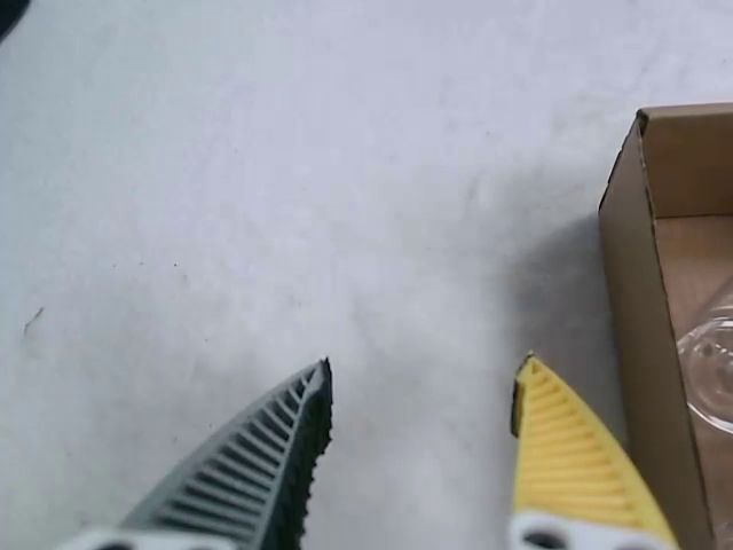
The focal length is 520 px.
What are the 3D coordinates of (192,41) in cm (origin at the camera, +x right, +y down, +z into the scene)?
(-9.7, -12.9, 28.7)

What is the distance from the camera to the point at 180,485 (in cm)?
8.2

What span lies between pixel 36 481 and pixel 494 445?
0.161 meters

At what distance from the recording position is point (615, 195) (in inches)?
6.93

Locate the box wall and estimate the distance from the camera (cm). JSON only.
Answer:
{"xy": [629, 264], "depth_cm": 16.0}

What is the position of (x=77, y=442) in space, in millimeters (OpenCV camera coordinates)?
(-105, 60, 188)

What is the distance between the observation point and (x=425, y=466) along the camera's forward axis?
0.168m

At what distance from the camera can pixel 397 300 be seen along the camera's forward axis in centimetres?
19.6

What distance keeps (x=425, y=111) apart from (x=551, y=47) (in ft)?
0.227

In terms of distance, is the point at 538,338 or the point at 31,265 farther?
the point at 31,265

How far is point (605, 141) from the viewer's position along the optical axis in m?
0.217

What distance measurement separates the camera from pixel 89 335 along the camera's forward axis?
0.208 m

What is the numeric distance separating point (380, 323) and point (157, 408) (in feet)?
0.286

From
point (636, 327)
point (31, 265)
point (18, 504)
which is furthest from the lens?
point (31, 265)

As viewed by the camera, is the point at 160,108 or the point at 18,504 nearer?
the point at 18,504

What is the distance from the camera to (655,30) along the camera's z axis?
24.2 centimetres

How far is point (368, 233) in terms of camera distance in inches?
8.35

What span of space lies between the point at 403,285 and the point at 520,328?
0.149 ft
